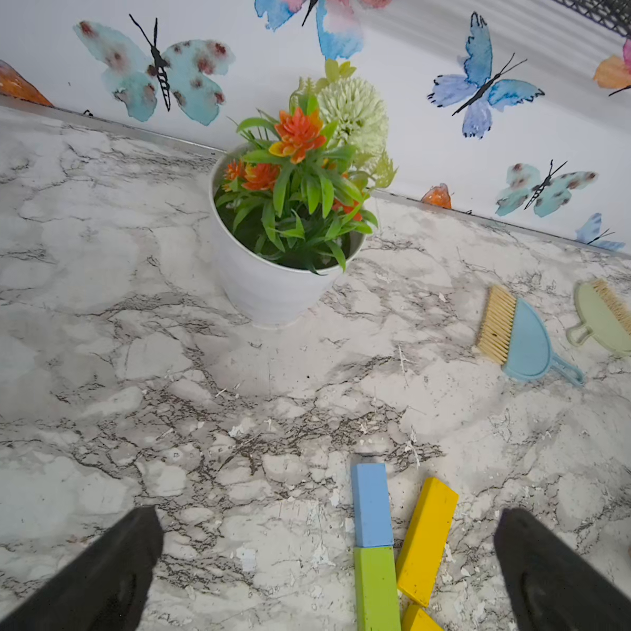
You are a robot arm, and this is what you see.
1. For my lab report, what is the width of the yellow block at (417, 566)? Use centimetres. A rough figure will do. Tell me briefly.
About 3 centimeters.
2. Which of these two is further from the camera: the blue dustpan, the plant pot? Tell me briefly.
the blue dustpan
